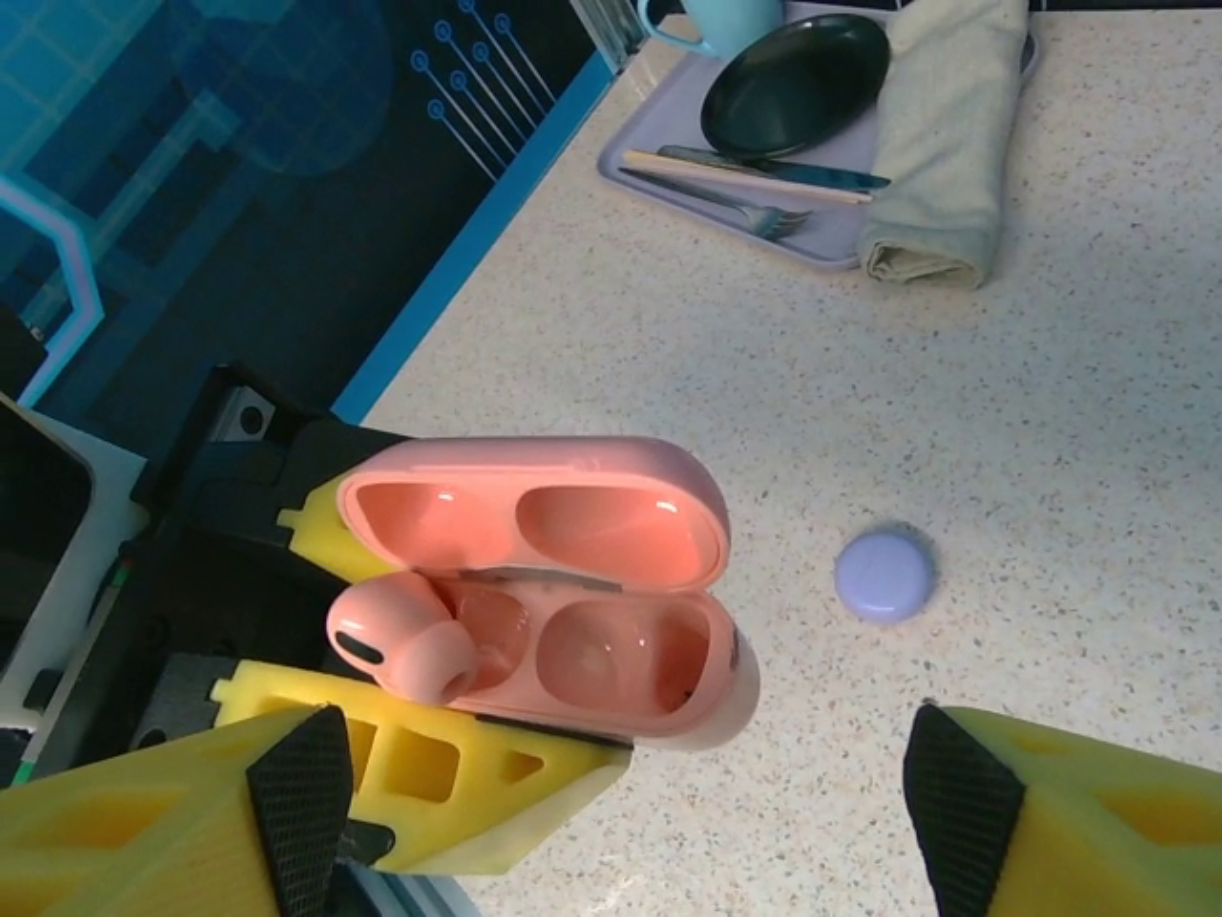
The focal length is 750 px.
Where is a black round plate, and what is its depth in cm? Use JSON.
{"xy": [812, 75], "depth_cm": 59.2}
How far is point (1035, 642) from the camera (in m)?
0.355
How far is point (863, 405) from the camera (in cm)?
45.5
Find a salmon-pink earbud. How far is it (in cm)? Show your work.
Pixel: (392, 629)
Opposite edges: (357, 583), (450, 702)
Span in pixels = √((450 − 357)² + (702 − 583)²) = 151 px
True span ≈ 2.3 cm
Depth = focal length × true span ÷ span in pixels = 750 × 2.3 ÷ 151 = 11.4 cm
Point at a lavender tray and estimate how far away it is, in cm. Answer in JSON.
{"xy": [669, 115], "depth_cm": 66.9}
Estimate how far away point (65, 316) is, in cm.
57.3
